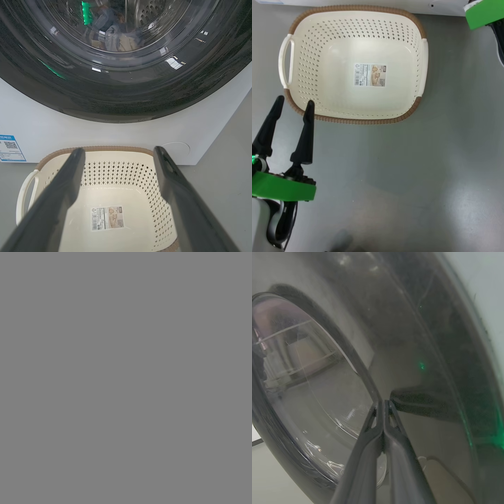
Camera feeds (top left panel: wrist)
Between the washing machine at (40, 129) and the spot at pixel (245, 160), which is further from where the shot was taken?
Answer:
That's the spot at pixel (245, 160).
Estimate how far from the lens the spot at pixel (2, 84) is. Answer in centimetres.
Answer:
It's roughly 29.1 cm from the lens.
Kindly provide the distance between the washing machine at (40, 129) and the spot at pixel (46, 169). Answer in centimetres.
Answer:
About 8.9 cm, straight-line.
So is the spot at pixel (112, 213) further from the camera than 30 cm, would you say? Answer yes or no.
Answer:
yes
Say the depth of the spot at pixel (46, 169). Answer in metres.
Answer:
The spot at pixel (46, 169) sits about 0.353 m away.
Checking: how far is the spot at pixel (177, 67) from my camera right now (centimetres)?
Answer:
28.7 cm.
